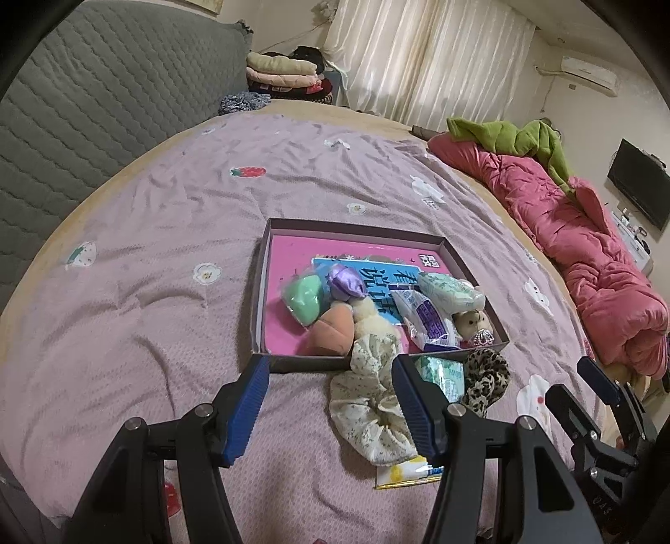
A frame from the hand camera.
less depth (the green garment at (515, 138) vs the purple scrunchie at (346, 283)): the purple scrunchie
camera range to the floral scrunchie at (369, 406): 8 in
the green sponge at (305, 296) to the floral scrunchie at (369, 406) straight line: 5 in
est. distance the green garment at (515, 138) to the peach sponge at (333, 329): 46 in
the small bear at (471, 321) distance from the shallow box at (268, 234): 11 in
which farther the green sponge at (305, 296) or the shallow box at (268, 234): the shallow box
